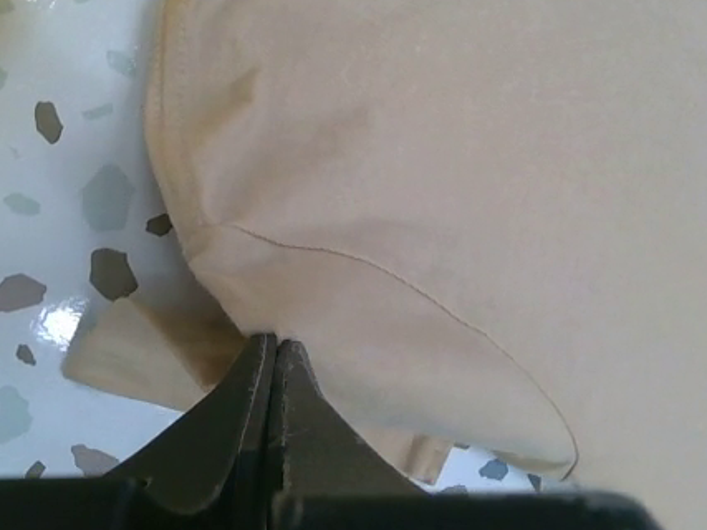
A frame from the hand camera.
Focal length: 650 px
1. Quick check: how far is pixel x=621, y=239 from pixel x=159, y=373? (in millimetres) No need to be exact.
231 millimetres.
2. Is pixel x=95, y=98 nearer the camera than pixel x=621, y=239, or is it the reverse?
Pixel x=95, y=98.
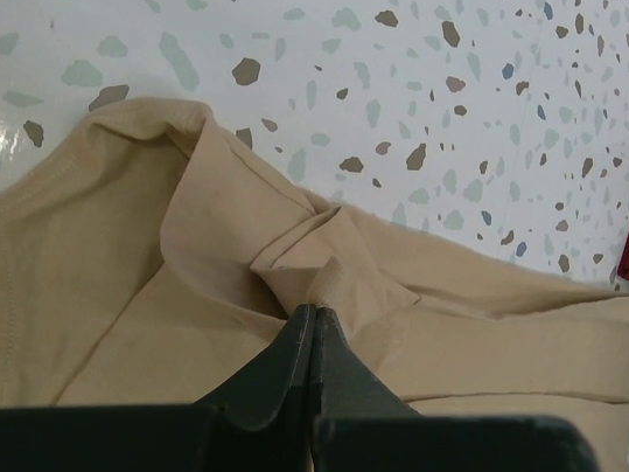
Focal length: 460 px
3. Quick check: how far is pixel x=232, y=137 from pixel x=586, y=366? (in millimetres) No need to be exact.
442 millimetres.
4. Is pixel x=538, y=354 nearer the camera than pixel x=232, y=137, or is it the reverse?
Pixel x=232, y=137.
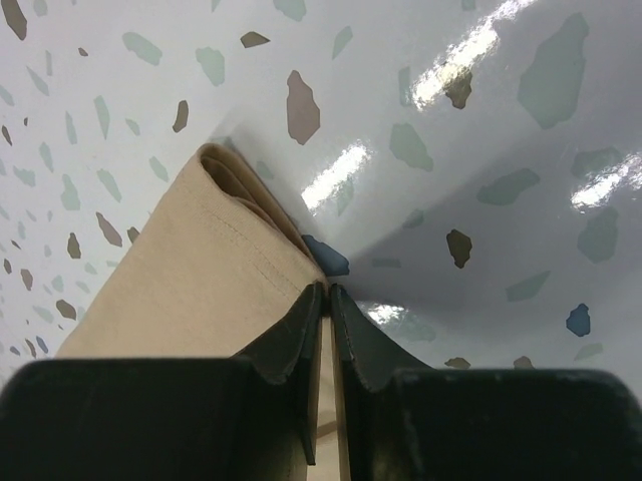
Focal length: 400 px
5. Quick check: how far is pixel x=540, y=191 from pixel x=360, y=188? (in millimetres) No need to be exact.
53 millimetres.
